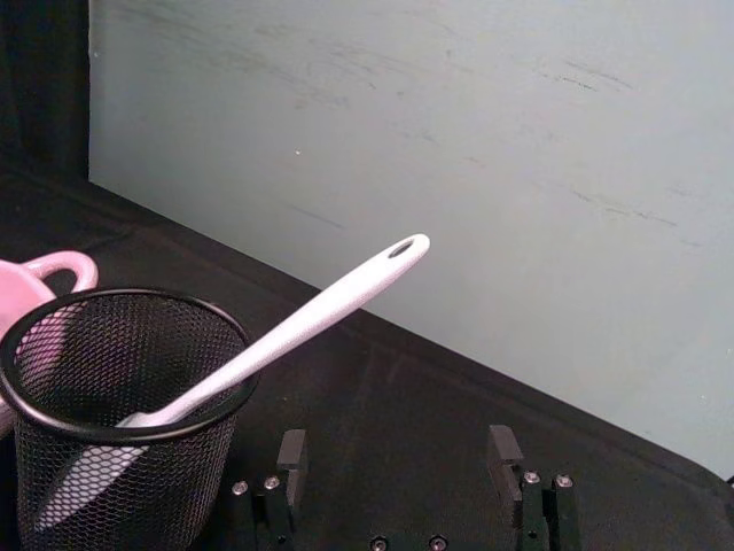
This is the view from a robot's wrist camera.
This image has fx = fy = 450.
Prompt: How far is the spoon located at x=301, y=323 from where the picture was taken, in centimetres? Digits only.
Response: 17.2

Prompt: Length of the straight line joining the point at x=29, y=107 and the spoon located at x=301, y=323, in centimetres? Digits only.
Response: 86.4

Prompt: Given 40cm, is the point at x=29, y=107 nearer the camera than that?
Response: no

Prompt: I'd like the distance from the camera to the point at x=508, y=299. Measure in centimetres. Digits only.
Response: 72.2

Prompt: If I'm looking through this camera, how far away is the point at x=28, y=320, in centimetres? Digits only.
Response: 17.3

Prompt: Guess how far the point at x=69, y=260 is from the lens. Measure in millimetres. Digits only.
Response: 258

